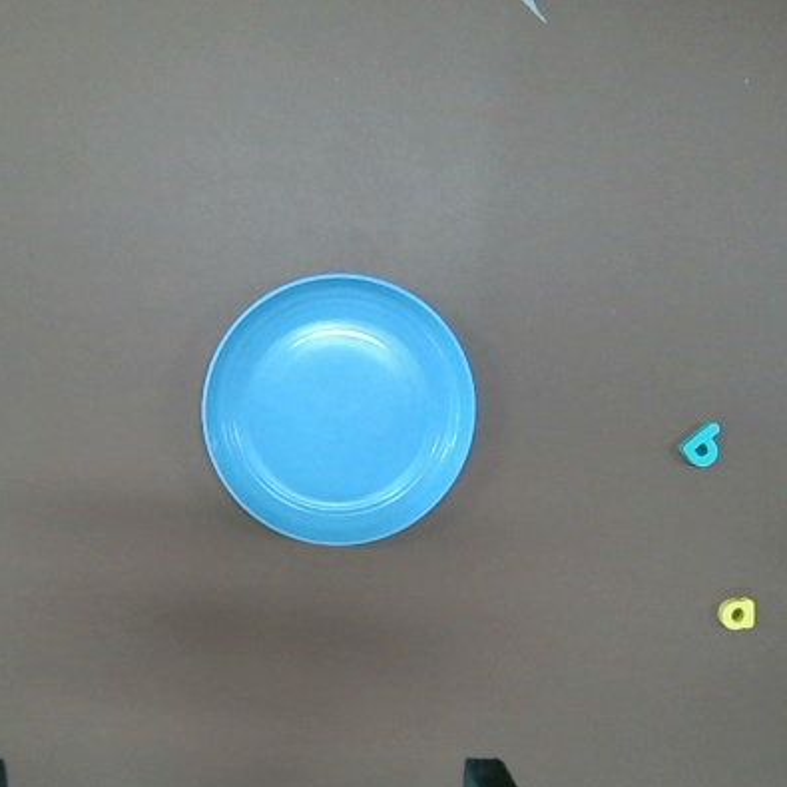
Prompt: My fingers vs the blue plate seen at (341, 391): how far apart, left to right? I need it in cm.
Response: 5.0 cm right

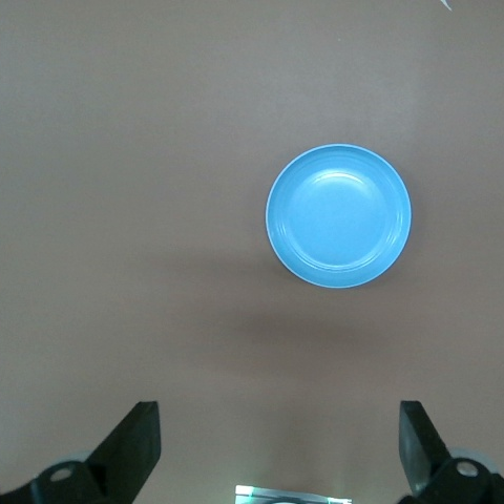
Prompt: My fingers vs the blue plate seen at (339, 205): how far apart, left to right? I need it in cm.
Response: 5.5 cm right

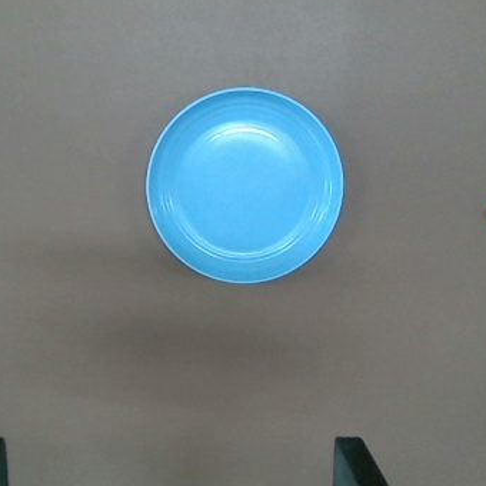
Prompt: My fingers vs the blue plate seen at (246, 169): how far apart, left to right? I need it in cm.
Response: 5.0 cm right

